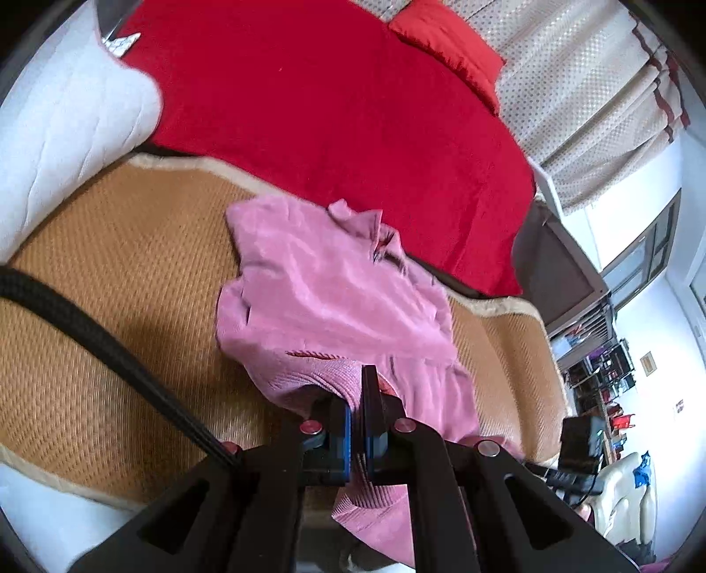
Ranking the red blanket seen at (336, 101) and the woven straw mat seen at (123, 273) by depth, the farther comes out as the red blanket.
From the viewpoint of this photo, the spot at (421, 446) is 7.0 centimeters away.
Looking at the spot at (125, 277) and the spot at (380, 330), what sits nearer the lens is the spot at (125, 277).
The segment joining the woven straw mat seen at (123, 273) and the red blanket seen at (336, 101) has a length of 51.1 centimeters.
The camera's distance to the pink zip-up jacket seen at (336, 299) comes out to 33.1 centimeters.
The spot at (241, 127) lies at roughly 39.9 centimeters from the camera.
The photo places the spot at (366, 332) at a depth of 32.7 centimeters.
